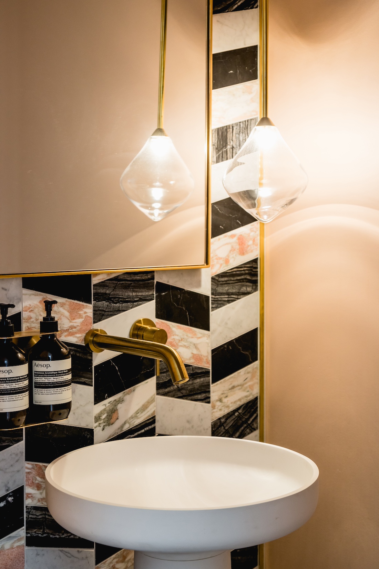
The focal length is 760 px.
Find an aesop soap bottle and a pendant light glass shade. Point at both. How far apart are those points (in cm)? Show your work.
Aesop soap bottle: at (49, 373), depth ≈ 120.3 cm
Pendant light glass shade: at (265, 174), depth ≈ 130.6 cm
Gap in the image plane ≈ 48.3 cm
Depth gap = 130.6 - 120.3 = 10.3 cm
Total distance = √(gap in the image plane² + depth gap²) = √(48.3² + 10.3²) = 49.4 cm
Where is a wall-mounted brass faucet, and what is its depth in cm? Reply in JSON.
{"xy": [141, 346], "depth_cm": 127.3}
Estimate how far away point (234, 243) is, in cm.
158.1
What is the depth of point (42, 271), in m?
1.262
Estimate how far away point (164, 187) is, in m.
1.332
